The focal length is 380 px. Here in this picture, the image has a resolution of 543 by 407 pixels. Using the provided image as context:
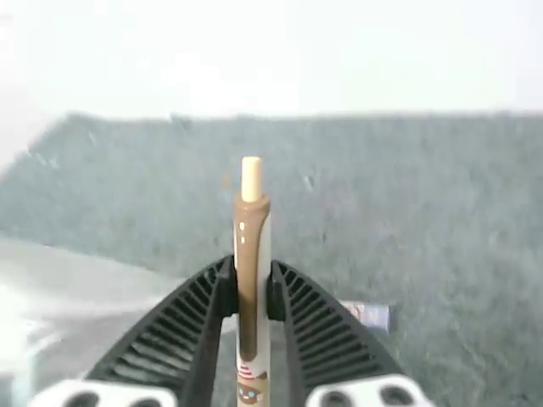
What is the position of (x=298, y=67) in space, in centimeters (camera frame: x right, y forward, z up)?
(2.2, 45.2, 16.2)

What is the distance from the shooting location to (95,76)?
1.872 ft

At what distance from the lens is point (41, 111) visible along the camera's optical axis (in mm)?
678

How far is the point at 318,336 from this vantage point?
9.5 centimetres

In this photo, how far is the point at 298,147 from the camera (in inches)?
19.41

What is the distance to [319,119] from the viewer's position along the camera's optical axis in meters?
0.511

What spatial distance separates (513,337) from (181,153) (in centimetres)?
46.1

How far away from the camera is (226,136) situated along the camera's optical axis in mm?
555

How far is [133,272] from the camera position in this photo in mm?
436

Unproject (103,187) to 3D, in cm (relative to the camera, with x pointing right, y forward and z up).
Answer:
(-26.0, 57.1, 2.4)

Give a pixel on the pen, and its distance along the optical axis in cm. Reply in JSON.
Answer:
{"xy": [252, 212], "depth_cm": 11.3}

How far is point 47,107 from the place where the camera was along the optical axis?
665mm

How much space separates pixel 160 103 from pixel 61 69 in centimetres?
16.7

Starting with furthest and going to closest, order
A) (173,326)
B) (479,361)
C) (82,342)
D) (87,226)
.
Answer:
(87,226) → (82,342) → (479,361) → (173,326)

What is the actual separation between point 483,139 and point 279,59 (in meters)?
0.243

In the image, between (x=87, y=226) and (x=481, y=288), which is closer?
(x=481, y=288)

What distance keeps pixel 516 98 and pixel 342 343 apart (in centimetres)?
42.6
